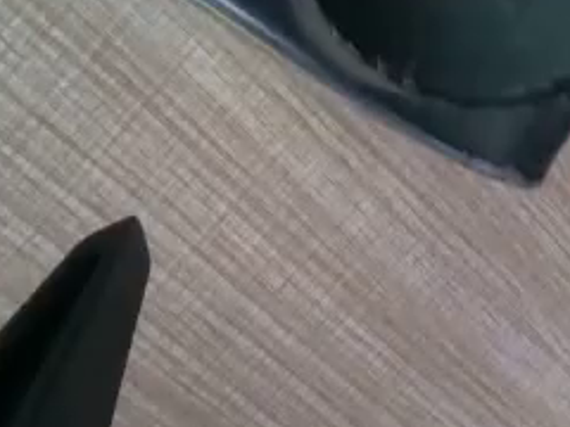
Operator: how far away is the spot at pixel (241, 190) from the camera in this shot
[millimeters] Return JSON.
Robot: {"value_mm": 200}
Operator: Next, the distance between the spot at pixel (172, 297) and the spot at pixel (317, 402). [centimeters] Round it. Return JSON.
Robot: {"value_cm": 5}
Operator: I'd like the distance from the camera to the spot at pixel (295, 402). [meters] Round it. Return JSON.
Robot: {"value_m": 0.21}
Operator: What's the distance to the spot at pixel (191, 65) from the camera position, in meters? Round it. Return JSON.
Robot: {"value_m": 0.19}
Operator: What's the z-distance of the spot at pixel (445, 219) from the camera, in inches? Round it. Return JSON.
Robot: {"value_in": 8}
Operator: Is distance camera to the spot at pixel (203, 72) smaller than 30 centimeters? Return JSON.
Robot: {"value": true}
